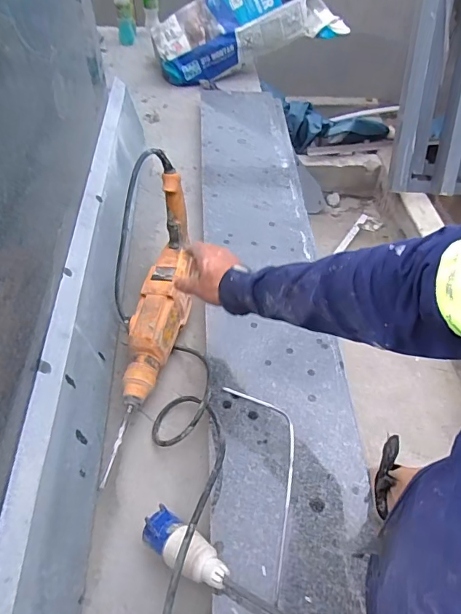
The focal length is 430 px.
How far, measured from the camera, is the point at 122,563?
21.13 inches

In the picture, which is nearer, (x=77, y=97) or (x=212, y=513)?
(x=212, y=513)

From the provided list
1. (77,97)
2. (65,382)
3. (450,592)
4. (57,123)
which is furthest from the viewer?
(77,97)

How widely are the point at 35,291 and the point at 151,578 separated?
15.08 inches

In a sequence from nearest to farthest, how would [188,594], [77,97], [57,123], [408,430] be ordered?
[188,594] < [57,123] < [77,97] < [408,430]

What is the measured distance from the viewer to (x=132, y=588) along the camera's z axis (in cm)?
51.8

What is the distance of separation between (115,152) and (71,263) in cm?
37.5

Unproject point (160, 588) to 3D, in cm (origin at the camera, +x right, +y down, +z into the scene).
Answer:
(-8.5, 34.4, 51.4)

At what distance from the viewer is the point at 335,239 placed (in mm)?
2049

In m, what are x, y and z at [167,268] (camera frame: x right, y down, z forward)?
(-0.110, -0.066, 0.754)

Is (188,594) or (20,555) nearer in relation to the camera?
(20,555)

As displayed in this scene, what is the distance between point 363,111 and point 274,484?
229.2 cm

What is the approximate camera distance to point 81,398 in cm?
59.4

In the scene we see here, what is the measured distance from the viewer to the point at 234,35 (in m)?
1.342

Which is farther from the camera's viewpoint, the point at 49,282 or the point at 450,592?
the point at 49,282

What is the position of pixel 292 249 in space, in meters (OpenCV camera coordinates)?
(0.125, -0.114, 0.863)

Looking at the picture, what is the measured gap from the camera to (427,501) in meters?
0.356

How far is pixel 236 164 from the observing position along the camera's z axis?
1.056 m

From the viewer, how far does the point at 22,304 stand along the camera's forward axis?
50.1cm

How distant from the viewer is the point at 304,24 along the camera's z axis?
1.371 m

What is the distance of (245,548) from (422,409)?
3.696 feet

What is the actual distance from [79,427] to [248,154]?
0.795m

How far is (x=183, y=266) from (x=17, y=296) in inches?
12.41
